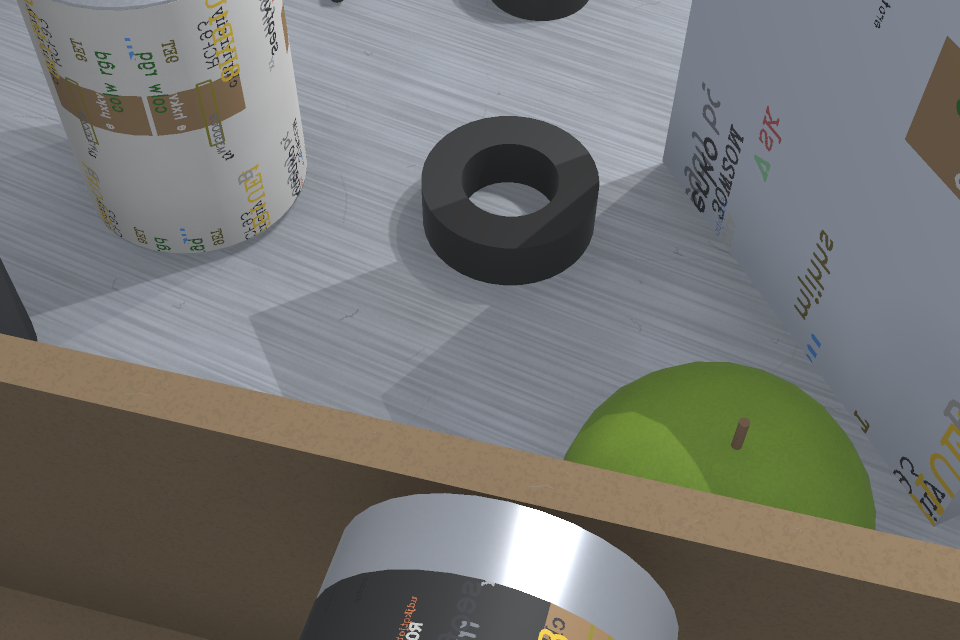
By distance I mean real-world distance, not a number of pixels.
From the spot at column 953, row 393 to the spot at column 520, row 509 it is 167 mm.
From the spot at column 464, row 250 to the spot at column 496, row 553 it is 207 mm.
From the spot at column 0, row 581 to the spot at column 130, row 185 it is 122 mm.
